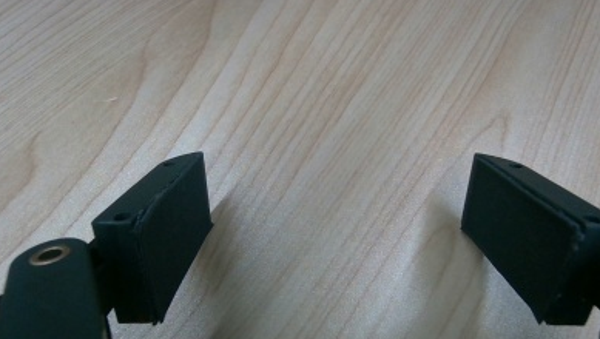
Input: The spot at pixel (71, 210) vs the spot at pixel (190, 33): is the first one farther from the camera? Answer yes or no.
Output: no
Input: Range to the spot at pixel (375, 45)? I need it in meters. Round it. Just the number.
Output: 0.13
Input: Find the distance between the spot at pixel (403, 73) and the camera. I need it in meters. Round it. Just the number.
Output: 0.13
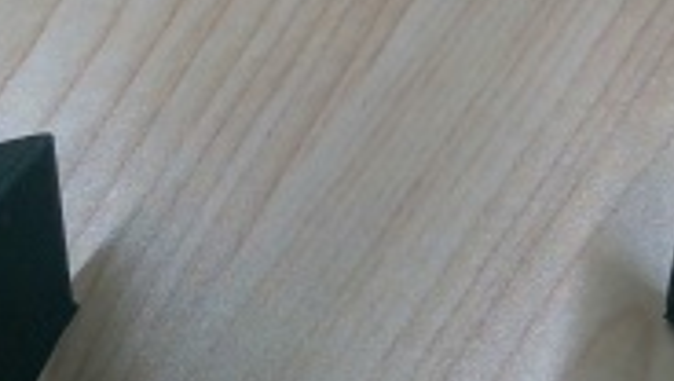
Input: Range to the spot at pixel (503, 119)? I need it in meters. Round it. Just the number.
Output: 0.11
Input: Find the distance between the spot at pixel (294, 56) and the camera. I need it in meters. Round it. Just the number.
Output: 0.12
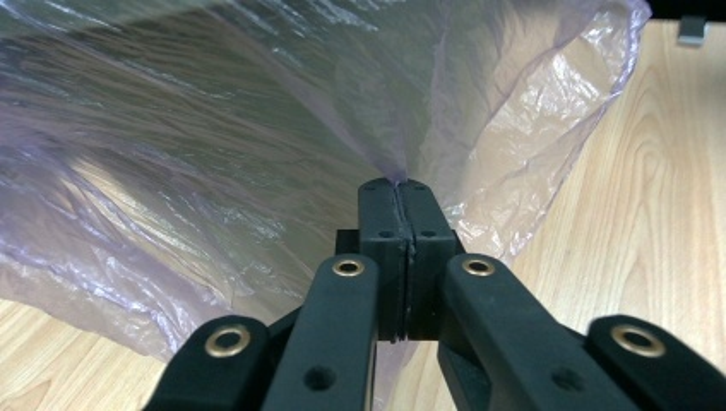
Input: Range to the spot at pixel (62, 333)? I need it in meters. Round it. Just the number.
Output: 0.24
Input: Find the distance between the spot at pixel (704, 137) and the camera. I need it in meters. Round it. Just the number.
Output: 0.28
